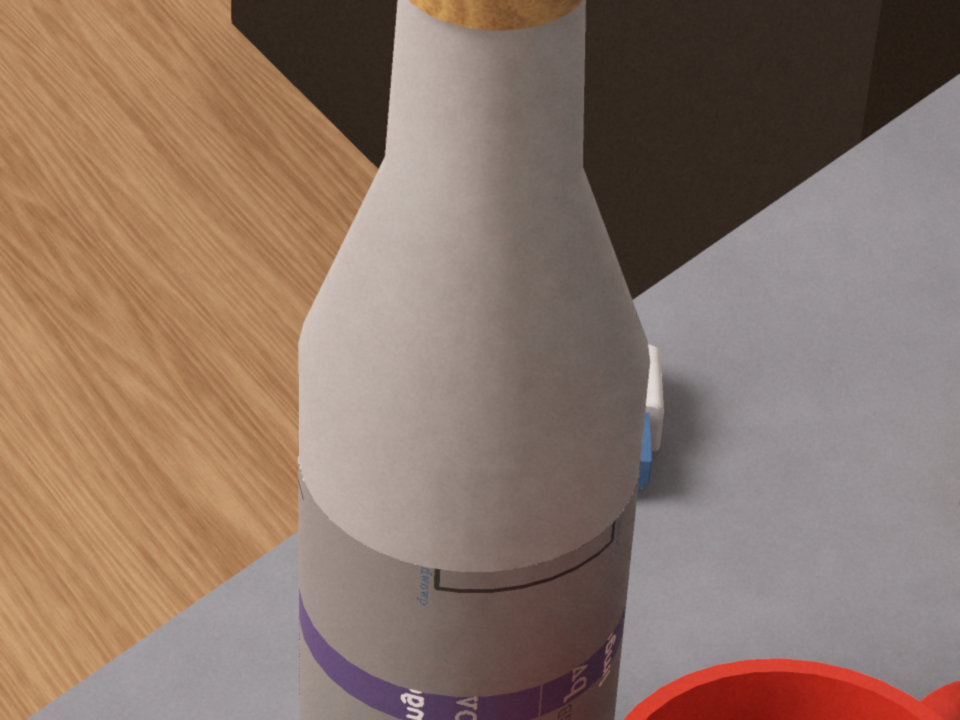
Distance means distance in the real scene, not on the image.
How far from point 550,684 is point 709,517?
16.1 cm

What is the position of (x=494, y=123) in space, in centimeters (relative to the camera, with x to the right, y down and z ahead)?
(0.2, -3.6, 44.3)

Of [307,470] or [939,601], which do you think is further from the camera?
[939,601]

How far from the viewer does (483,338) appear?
462 mm

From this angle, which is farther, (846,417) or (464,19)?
(846,417)

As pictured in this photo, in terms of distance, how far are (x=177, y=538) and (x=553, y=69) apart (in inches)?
54.57

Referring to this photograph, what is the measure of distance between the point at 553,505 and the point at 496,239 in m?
0.05

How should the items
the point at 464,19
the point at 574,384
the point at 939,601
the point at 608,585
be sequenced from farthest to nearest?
1. the point at 939,601
2. the point at 608,585
3. the point at 574,384
4. the point at 464,19

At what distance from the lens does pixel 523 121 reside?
0.44m

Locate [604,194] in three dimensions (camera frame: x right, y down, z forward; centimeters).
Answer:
(7.9, -10.4, 182.7)

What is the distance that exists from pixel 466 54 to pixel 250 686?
0.727 ft

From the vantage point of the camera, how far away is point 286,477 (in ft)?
6.07

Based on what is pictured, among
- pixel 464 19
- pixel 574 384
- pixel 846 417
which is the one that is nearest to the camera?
pixel 464 19

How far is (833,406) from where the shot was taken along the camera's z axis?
0.69m

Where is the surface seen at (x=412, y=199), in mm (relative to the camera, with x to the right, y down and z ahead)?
(-11, -25, 458)

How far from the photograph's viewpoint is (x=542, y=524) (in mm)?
482

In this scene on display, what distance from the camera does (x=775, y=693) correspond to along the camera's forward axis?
49.6cm

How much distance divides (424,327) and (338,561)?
5.5 centimetres

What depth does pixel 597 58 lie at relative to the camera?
1.78m

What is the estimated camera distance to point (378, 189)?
46.7cm

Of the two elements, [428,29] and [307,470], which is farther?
[307,470]

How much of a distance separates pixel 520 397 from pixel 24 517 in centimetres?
138.1

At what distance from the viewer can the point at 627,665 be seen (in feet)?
2.06
